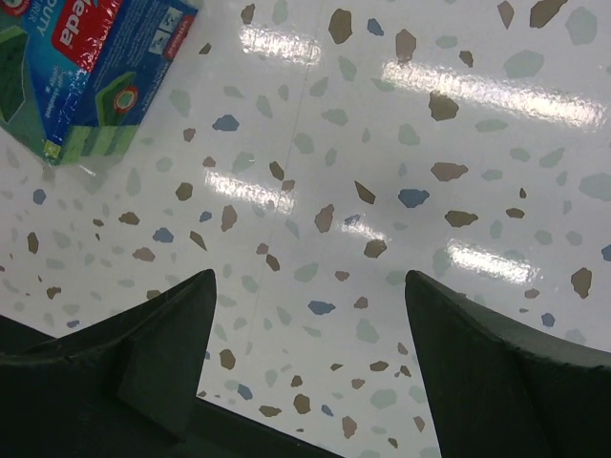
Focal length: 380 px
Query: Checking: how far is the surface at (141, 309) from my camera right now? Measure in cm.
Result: 10.0 cm.
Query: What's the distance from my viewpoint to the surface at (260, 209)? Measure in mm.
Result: It's roughly 267 mm from the lens.
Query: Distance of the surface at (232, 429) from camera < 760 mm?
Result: Yes
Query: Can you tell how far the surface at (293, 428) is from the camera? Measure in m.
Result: About 0.310 m.
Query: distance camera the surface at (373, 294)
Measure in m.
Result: The depth is 0.262 m.
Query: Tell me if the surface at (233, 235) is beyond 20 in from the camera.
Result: No
